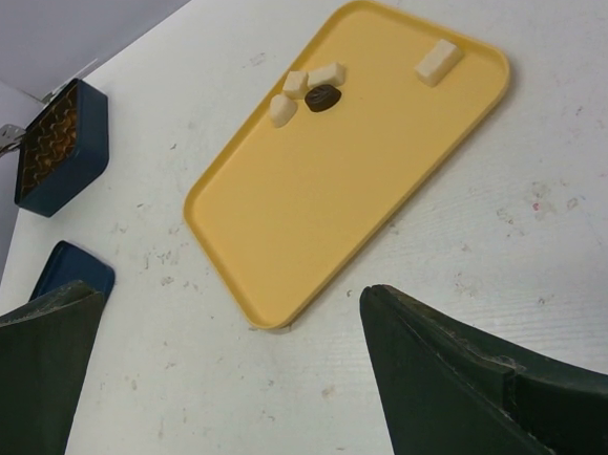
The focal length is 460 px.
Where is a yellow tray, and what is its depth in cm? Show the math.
Location: (307, 182)
Edge pixels: (217, 270), (443, 29)
Size in the image = sqrt((443 - 217)^2 + (270 - 29)^2) = 330 px
Physical size: about 30.8 cm
Distance = focal length * physical size / size in the image = 460 * 30.8 / 330 = 42.9 cm
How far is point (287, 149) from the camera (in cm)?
47.8
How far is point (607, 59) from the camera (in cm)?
31.1
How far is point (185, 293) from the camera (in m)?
0.509
